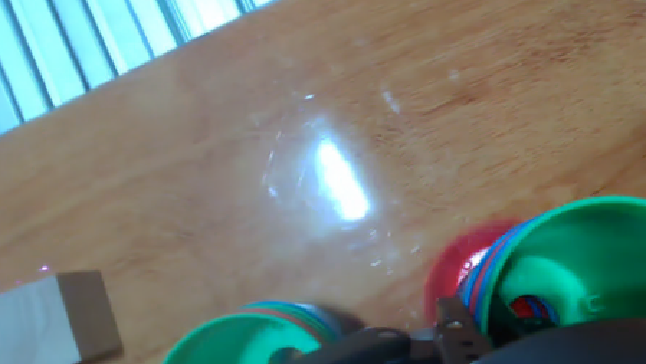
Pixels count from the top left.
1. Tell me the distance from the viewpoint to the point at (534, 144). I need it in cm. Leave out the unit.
38.4
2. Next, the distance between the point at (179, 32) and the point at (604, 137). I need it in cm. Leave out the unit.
27.1
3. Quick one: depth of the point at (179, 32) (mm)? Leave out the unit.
418
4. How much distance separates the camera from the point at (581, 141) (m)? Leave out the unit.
0.381
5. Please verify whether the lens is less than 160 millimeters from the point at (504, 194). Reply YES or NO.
NO
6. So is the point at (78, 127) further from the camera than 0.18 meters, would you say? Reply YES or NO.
YES
